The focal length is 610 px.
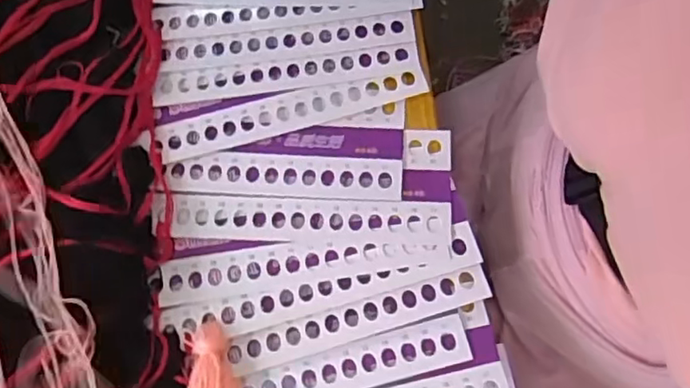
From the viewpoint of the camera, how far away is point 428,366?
0.396m

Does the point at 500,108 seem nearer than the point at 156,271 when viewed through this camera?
No

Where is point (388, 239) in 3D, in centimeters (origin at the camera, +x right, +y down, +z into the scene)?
(3.0, 3.1, 41.5)

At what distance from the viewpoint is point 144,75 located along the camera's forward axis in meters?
0.447

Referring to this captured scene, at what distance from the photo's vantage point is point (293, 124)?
439mm

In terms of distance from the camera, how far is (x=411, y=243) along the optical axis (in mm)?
413

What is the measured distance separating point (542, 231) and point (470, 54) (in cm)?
83.6

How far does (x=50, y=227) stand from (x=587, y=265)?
13.52 inches

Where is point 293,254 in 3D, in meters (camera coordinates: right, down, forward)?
(-0.035, 0.041, 0.417)

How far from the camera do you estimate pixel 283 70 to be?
450 millimetres

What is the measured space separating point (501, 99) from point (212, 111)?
250 millimetres

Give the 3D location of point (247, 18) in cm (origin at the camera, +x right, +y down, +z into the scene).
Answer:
(-7.4, -13.3, 46.2)

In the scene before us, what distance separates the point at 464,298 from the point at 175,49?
0.279 metres

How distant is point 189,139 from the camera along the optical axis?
0.441 meters

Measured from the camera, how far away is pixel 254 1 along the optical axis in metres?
0.465

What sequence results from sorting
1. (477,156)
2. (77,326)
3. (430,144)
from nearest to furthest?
(77,326), (430,144), (477,156)

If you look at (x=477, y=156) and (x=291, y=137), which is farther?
(x=477, y=156)

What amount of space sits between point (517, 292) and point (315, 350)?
0.167 m

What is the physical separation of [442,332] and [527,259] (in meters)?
0.089

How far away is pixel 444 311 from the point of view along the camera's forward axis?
15.84 inches

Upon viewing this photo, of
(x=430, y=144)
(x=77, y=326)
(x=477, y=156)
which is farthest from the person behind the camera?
(x=477, y=156)

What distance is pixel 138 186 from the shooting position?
42.9 cm

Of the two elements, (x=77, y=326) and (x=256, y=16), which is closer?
(x=77, y=326)
